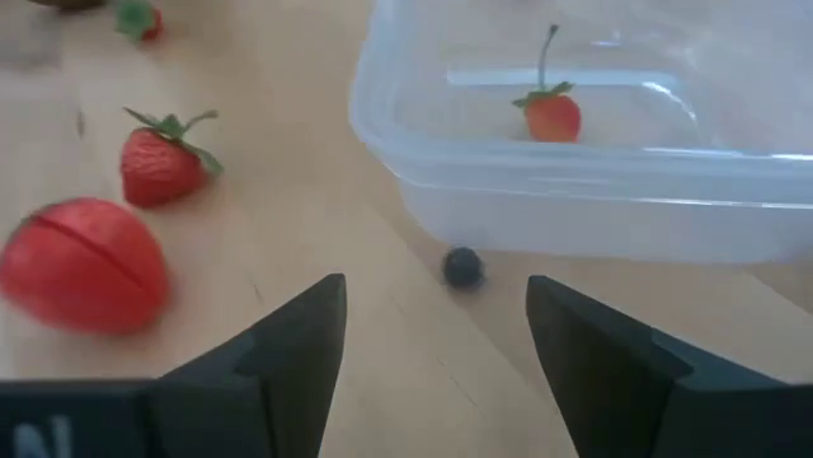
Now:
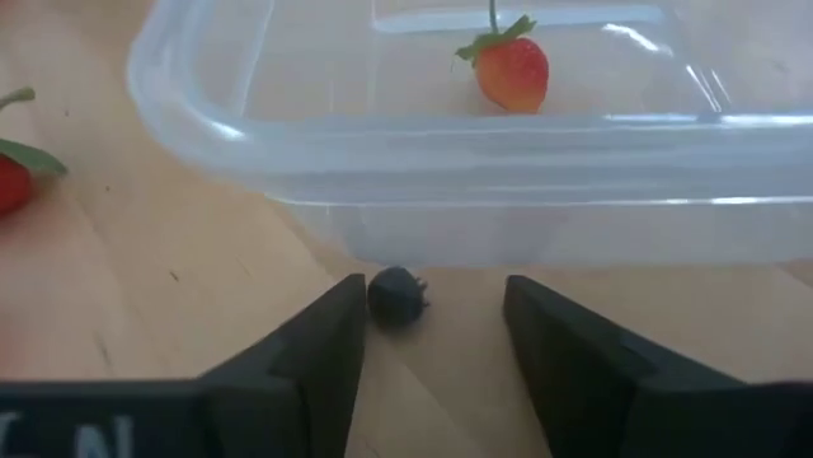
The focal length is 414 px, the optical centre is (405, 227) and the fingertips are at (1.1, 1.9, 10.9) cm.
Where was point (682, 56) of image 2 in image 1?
[698, 113]
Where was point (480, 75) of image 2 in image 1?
[530, 118]
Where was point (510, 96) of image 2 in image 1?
[551, 133]
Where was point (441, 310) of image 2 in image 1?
[495, 285]
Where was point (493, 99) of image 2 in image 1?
[538, 135]
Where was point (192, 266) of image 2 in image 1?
[315, 240]
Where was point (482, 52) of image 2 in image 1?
[531, 103]
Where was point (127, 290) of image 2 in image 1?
[269, 253]
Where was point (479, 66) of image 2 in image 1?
[529, 113]
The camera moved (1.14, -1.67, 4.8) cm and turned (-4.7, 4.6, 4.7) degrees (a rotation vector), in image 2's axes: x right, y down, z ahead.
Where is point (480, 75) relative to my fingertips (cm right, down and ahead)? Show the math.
Same point in image 1: (530, 118)
Lens distortion: small
Without the rotation = (530, 118) rotated by (4.7, -4.6, -4.7) degrees = (487, 75)
Shift in x = 487 - 480 = 7 px, too small to triangulate
Depth by eye ≈ 14.0 cm
Right of the camera = (x - centre x) * depth / focal length = (480 - 405) * 14.0 / 414 = 2.5 cm
Down from the camera = (y - centre y) * depth / focal length = (75 - 227) * 14.0 / 414 = -5.1 cm
From the fingertips = (right, down, depth) - fingertips = (2.5, -5.1, 14.0) - (1.1, 1.9, 10.9) = (1.4, -7.0, 3.1) cm
Would closing now pinch that exact spot? no
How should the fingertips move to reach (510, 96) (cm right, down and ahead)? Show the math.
Same point in image 1: (551, 133)
Lens distortion: small
Without the rotation = (551, 133) rotated by (4.7, -4.6, -4.7) degrees = (508, 89)
Shift in y = 89 - 96 = -7 px, too small to triangulate
Depth by eye ≈ 13.8 cm
Right of the camera = (x - centre x) * depth / focal length = (510 - 405) * 13.8 / 414 = 3.5 cm
Down from the camera = (y - centre y) * depth / focal length = (96 - 227) * 13.8 / 414 = -4.4 cm
From the fingertips = (right, down, depth) - fingertips = (3.5, -4.4, 13.8) - (1.1, 1.9, 10.9) = (2.4, -6.3, 2.9) cm
Would closing now pinch that exact spot? no
